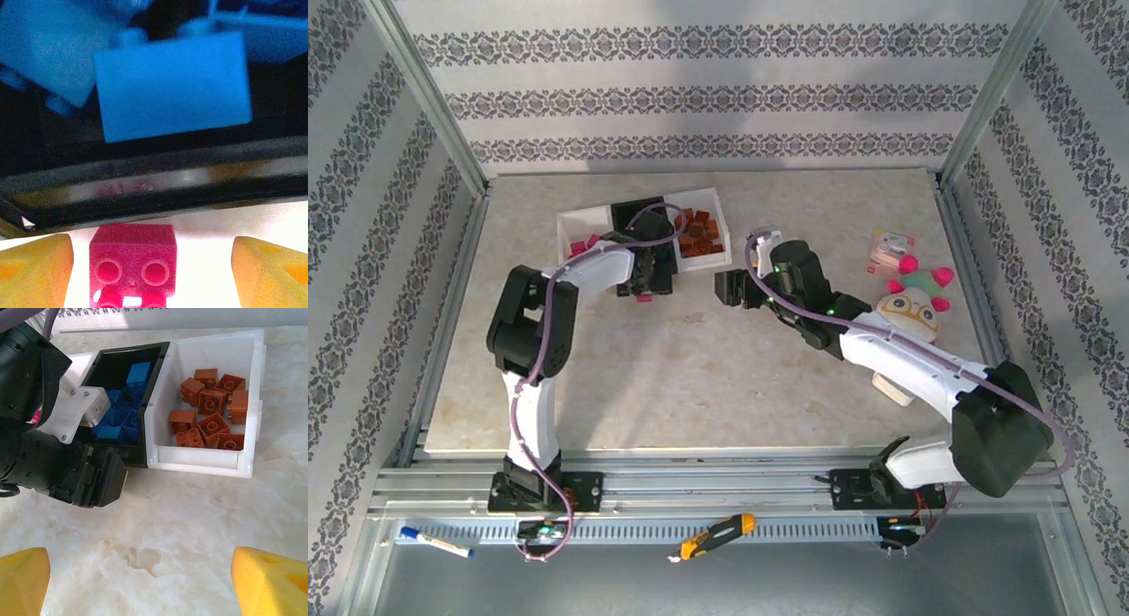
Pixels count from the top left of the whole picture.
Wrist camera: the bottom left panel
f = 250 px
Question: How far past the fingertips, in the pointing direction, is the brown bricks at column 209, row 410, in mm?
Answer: 269 millimeters

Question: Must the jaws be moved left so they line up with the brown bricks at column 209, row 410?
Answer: no

